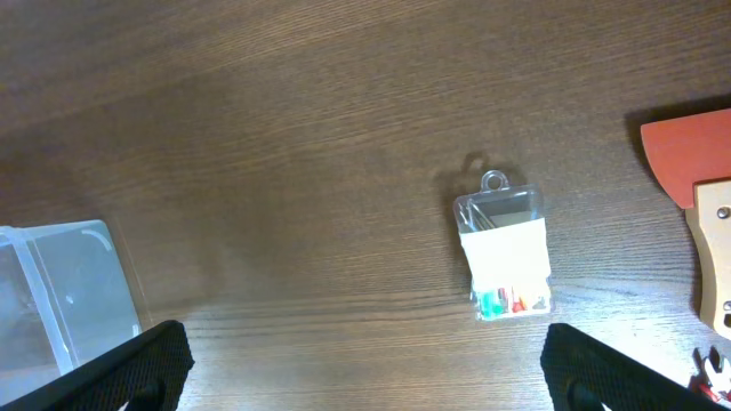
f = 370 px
**Question:** Using top-left origin pixel coordinates, which of the scraper or the wooden handle has the maximum vertical coordinate?
**Answer:** The wooden handle.

**Question:** Suppose a fan blew on the scraper from the side that faces the centre of the picture. Which way would it get pushed, left or right?
**Answer:** Right.

